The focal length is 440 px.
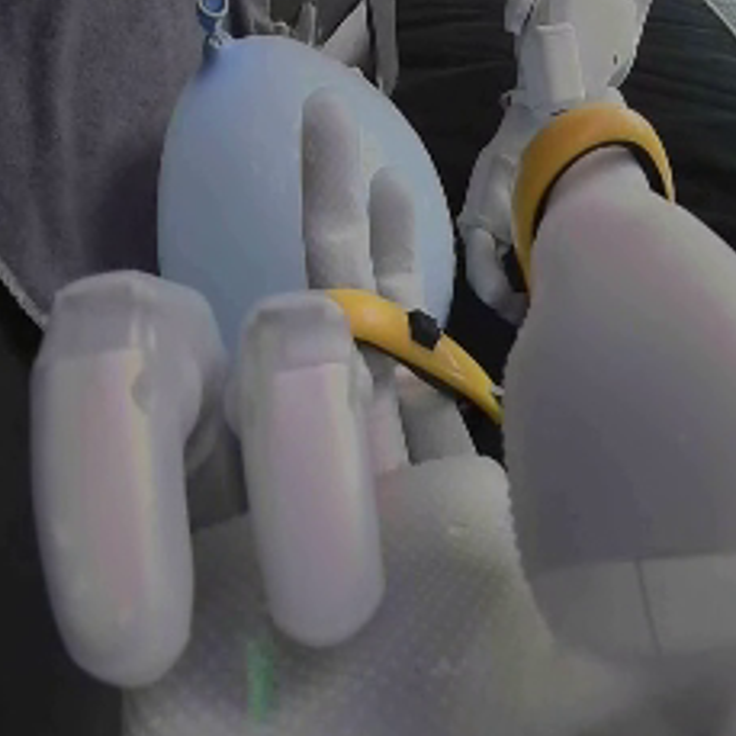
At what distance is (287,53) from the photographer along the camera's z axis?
0.583ft

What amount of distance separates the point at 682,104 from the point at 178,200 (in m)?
1.767

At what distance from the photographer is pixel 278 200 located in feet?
0.565

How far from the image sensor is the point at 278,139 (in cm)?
17.0

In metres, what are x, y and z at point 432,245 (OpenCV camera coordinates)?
(0.032, -0.050, 0.216)

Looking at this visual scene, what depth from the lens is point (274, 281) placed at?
0.589 feet

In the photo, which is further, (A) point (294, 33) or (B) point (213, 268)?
(A) point (294, 33)

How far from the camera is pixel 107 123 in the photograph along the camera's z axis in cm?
19.6

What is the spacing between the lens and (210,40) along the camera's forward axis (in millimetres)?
166

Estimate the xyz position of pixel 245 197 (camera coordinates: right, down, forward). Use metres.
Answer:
(-0.052, -0.053, 0.173)

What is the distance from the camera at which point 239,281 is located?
0.183 meters

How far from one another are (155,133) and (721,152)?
64.25 inches

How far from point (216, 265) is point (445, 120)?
3.965 feet

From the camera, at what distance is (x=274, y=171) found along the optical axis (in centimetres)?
17.1

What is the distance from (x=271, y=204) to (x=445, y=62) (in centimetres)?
150.0

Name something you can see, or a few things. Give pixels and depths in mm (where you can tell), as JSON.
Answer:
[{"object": "towel", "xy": [56, 62]}, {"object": "balloon", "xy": [255, 178], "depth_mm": 171}, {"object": "yellow handles", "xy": [576, 146]}]

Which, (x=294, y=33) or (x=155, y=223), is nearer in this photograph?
(x=155, y=223)

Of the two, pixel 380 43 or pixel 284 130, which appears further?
pixel 380 43
